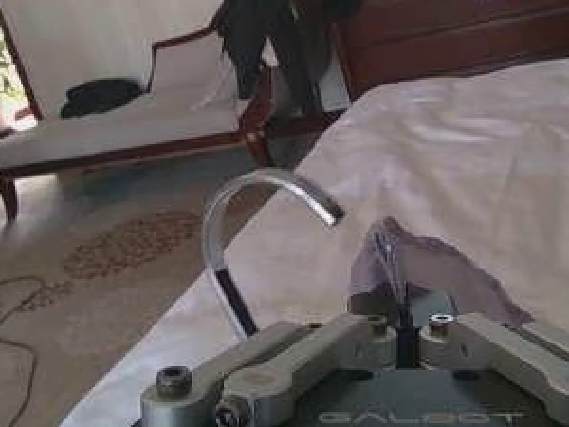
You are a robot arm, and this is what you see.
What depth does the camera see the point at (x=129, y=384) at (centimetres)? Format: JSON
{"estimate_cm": 83.8}
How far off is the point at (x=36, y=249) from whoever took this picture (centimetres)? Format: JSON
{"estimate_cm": 340.1}
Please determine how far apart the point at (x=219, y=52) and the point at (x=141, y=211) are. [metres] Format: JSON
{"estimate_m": 0.944}
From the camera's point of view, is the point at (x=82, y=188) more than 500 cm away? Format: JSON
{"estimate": false}
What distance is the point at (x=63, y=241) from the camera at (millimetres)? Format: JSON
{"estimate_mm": 3384}
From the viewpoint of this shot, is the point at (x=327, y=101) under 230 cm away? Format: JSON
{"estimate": false}
